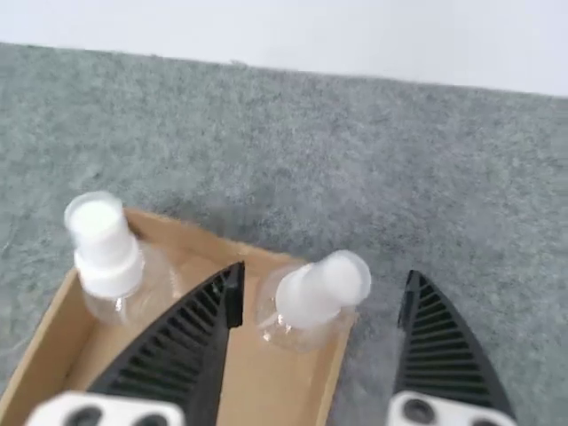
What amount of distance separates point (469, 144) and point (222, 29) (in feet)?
0.904

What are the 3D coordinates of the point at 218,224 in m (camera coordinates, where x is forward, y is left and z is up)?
(0.367, 0.067, -0.009)

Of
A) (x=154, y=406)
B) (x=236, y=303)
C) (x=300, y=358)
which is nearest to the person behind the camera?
(x=154, y=406)

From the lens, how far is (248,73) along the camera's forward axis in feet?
1.417

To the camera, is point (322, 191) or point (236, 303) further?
point (322, 191)

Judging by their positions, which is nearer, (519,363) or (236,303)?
(236,303)

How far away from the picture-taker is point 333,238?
0.364 meters

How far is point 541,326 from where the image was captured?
0.335m

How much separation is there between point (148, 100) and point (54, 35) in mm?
124

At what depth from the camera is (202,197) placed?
1.239 ft

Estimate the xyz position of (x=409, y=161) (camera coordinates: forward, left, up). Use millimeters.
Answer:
(395, -116, 51)

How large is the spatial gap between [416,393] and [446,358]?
14 mm

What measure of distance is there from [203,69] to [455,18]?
0.842 feet

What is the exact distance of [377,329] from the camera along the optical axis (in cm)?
32.3

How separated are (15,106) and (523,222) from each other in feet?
1.694

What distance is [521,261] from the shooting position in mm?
360

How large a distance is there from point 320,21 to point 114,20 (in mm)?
208

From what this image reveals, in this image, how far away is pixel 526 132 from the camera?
0.414 meters

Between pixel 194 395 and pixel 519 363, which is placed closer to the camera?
pixel 194 395

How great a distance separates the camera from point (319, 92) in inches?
16.77

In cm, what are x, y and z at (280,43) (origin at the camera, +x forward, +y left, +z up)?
(41.7, 1.1, 17.8)

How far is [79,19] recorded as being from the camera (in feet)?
1.329

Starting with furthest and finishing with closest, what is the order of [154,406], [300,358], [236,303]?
[300,358] → [236,303] → [154,406]
